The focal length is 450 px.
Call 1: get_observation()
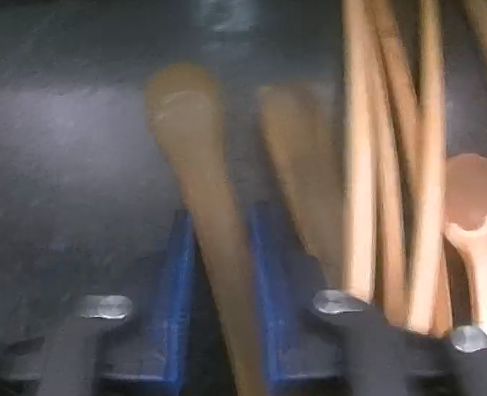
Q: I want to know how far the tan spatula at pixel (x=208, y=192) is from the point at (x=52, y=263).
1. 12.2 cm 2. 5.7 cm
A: 2. 5.7 cm
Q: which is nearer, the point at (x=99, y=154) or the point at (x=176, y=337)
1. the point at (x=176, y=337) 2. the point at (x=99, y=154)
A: 1. the point at (x=176, y=337)
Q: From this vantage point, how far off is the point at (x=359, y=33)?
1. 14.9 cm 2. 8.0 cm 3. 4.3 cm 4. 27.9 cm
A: 1. 14.9 cm
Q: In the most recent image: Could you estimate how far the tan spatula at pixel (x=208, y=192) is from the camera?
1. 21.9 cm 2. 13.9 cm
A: 2. 13.9 cm
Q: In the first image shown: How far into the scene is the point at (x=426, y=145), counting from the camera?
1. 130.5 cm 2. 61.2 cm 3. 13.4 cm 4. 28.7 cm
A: 3. 13.4 cm
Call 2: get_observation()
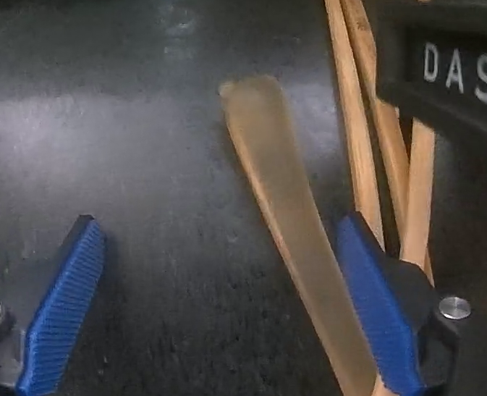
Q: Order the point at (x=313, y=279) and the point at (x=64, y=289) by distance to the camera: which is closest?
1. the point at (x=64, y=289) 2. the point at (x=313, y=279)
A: 1. the point at (x=64, y=289)
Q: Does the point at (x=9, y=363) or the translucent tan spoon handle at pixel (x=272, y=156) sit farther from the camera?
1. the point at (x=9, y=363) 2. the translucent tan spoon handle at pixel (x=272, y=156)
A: 2. the translucent tan spoon handle at pixel (x=272, y=156)
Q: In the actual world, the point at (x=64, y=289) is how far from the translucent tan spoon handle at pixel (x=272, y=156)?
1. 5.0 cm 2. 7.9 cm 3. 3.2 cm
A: 2. 7.9 cm
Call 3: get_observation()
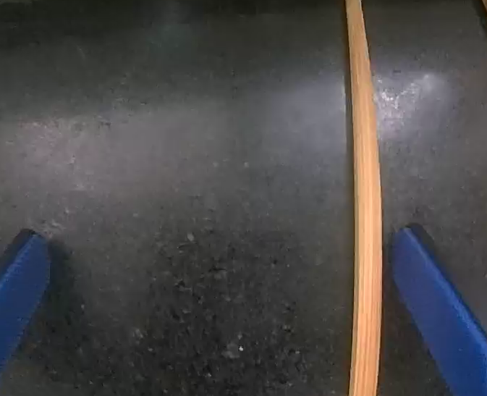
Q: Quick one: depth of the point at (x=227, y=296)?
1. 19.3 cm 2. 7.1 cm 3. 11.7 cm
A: 3. 11.7 cm
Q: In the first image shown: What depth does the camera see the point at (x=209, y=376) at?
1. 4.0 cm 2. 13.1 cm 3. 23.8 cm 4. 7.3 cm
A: 2. 13.1 cm
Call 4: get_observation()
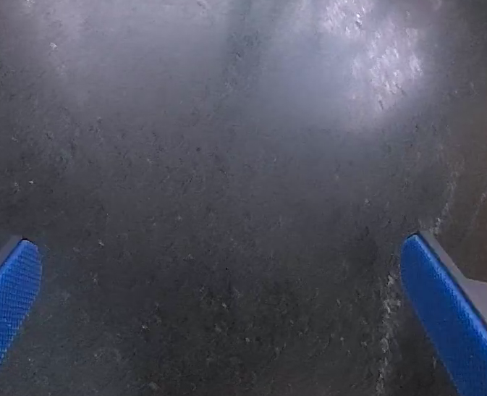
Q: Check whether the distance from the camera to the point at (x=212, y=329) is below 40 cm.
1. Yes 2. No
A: 1. Yes
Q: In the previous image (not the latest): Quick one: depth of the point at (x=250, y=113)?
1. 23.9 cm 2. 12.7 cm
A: 2. 12.7 cm
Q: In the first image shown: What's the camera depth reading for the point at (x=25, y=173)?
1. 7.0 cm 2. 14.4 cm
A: 2. 14.4 cm
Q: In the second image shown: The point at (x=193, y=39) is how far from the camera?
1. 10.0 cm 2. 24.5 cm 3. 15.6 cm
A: 3. 15.6 cm
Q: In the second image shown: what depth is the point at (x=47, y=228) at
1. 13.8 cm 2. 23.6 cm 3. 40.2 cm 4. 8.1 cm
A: 1. 13.8 cm
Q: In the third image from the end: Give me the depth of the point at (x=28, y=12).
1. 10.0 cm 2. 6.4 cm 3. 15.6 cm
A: 3. 15.6 cm
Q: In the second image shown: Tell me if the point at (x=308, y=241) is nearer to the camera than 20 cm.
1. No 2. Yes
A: 2. Yes
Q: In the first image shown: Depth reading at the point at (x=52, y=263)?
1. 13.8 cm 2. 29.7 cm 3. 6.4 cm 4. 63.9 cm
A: 1. 13.8 cm
